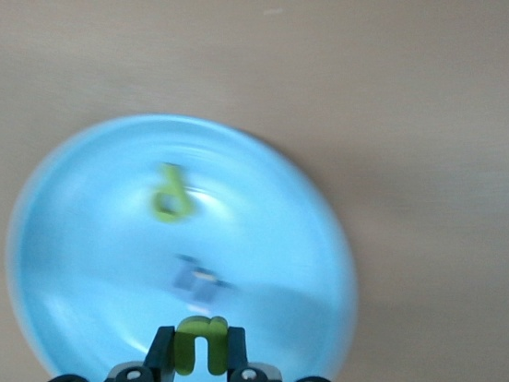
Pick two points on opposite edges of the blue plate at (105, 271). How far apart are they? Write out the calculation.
Actual size ≈ 20.7 cm
Opposite edges: (8, 250), (348, 248)
Size in pixels = √((348 - 8)² + (250 - 248)²) = 340 px
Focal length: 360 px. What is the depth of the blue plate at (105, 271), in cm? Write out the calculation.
Distance from the camera = focal length × actual size / size in pixels = 360 × 20.7 / 340 = 21.9 cm
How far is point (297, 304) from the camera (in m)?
0.21
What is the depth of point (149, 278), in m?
0.23
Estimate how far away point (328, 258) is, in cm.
19.1
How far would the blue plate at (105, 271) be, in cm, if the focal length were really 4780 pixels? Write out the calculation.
Distance from the camera = focal length × actual size / size in pixels = 4780 × 20.7 / 340 = 291.0 cm
